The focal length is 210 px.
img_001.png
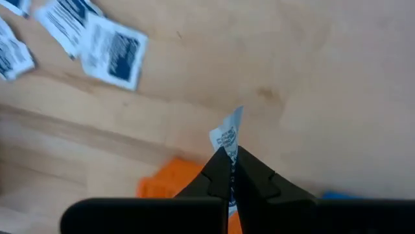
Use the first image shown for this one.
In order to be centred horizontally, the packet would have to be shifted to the right.
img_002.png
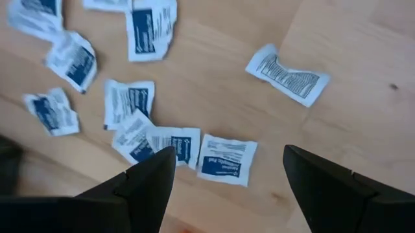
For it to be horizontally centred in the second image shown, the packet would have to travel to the left.
